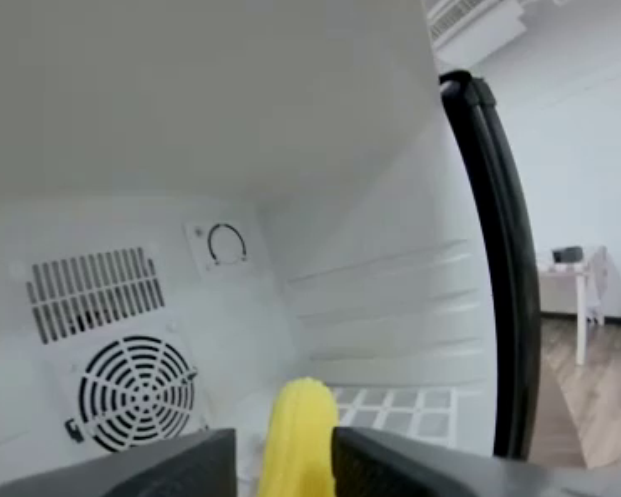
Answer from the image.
Work out how far the round fan vent located at <134, 390> is from the camera's viewpoint. In cm, please. Leave out the unit. Answer: 13.4
Please estimate how far the round fan vent located at <134, 390> lies from the spot at pixel <397, 295>. In cm, please. Leave out the unit. Answer: 23.4
the spot at pixel <419, 390> or the spot at pixel <283, 348> nearer to camera Answer: spot at pixel <419, 390>
the depth at the spot at pixel <404, 328>? In cm, please. Leave out the unit. Answer: 22.6
By how much does the camera's distance to the spot at pixel <300, 220> exceed its distance to the spot at pixel <174, 419>? In cm, please. Leave out the unit. Answer: 12.2
At what distance from the camera does the spot at pixel <397, 295> appear? In cm, please. Leave out the unit. Answer: 22.8
Give me the direct distance from the spot at pixel <283, 348> to the spot at pixel <419, 390>. In cm, please. Leave out the unit. Answer: 15.6
